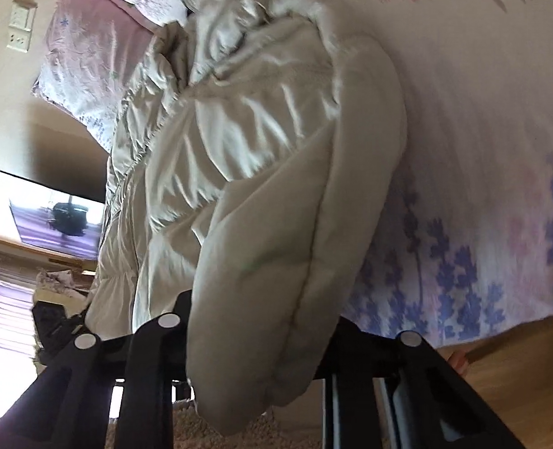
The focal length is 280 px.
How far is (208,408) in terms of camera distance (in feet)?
0.227

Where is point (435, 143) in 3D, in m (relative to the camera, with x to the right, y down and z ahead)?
(0.072, -0.034, 0.107)

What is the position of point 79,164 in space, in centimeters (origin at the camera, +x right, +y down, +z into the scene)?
(-81.6, -23.7, 93.6)

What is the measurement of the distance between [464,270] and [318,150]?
7.6 cm

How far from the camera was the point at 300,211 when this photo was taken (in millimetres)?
80

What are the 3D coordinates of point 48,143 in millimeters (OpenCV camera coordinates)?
(-892, -302, 798)

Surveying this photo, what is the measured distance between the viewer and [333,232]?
0.265 feet

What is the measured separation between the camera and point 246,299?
73mm

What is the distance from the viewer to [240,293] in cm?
7.3

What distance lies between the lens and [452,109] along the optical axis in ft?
0.328

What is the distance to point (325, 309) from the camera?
0.252 feet

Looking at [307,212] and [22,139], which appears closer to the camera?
[307,212]

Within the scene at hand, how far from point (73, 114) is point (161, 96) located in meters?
0.596

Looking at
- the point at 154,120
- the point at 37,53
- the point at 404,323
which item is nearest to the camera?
the point at 404,323

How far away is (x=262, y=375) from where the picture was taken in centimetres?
7.2

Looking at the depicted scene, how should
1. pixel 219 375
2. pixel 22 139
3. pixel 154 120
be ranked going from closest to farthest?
pixel 219 375
pixel 154 120
pixel 22 139

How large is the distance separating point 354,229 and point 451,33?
118 mm

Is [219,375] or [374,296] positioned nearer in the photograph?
[219,375]

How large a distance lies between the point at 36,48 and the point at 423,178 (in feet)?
3.067

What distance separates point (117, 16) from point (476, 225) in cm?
67.1

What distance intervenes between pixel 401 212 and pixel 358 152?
0.157ft

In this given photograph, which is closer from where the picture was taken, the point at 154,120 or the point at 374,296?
the point at 374,296

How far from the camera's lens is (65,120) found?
73.2 centimetres
